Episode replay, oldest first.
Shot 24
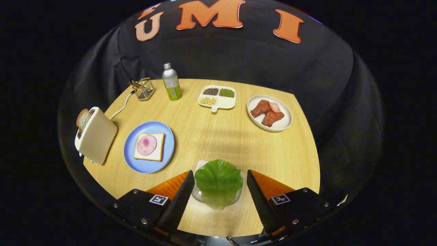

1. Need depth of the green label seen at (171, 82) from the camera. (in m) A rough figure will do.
Roughly 0.39 m
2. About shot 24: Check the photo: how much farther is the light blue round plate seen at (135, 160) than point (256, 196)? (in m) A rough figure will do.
Roughly 0.19 m
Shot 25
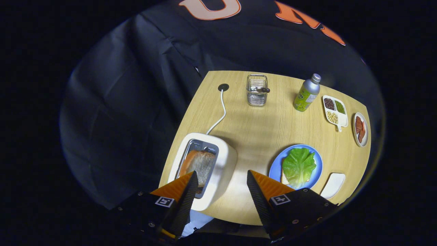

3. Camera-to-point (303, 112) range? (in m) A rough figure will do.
Roughly 0.37 m
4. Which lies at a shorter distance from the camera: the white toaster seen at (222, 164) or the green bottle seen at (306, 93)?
The white toaster
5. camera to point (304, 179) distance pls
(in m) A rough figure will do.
Roughly 0.26 m
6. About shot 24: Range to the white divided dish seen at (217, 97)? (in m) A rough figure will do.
Roughly 0.48 m
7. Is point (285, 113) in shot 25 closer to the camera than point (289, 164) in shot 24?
No
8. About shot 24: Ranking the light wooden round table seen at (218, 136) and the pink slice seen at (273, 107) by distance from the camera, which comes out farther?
The pink slice
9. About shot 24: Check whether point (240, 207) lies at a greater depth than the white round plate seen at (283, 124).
No
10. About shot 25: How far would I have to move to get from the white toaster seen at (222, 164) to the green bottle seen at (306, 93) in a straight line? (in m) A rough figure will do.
Roughly 0.36 m
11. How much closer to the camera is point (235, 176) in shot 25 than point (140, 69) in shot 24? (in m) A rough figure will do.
0.33 m
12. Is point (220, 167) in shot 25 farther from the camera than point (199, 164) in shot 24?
No
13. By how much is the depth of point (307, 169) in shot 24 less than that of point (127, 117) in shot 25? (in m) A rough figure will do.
0.17 m
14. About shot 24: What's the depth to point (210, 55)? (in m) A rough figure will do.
Roughly 0.49 m
